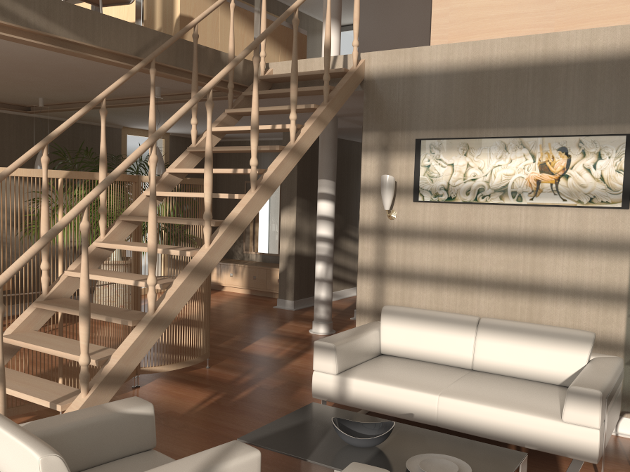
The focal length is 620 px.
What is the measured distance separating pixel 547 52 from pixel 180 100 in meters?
3.38

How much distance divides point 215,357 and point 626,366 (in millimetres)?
3465

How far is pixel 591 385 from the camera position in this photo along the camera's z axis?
3236mm

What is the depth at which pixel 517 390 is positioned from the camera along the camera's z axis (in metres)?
3.71

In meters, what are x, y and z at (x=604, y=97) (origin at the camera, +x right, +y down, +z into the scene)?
(1.92, -0.92, 4.11)

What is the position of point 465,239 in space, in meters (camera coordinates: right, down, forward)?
(1.13, 0.02, 4.66)

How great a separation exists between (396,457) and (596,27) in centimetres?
324

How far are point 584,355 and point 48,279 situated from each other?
10.9 feet

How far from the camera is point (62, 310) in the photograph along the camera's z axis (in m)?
3.60

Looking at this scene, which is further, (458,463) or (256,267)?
(256,267)

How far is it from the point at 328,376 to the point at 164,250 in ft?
4.35

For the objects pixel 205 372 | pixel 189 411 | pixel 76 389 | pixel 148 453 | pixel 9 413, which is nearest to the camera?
pixel 148 453

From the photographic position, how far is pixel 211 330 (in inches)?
273

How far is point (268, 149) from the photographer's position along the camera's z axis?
4.33 m

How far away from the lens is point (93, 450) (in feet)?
8.45

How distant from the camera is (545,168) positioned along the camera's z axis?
432 centimetres

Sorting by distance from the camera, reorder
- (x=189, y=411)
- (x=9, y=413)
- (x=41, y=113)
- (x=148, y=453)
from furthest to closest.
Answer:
(x=41, y=113) > (x=189, y=411) > (x=9, y=413) > (x=148, y=453)

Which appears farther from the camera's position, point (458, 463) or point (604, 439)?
point (604, 439)

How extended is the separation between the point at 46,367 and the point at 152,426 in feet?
9.84

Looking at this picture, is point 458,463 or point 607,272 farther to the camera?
point 607,272

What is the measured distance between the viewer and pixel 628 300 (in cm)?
408

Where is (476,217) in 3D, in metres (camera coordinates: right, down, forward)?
(1.20, -0.14, 4.61)

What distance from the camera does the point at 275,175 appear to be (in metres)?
4.14
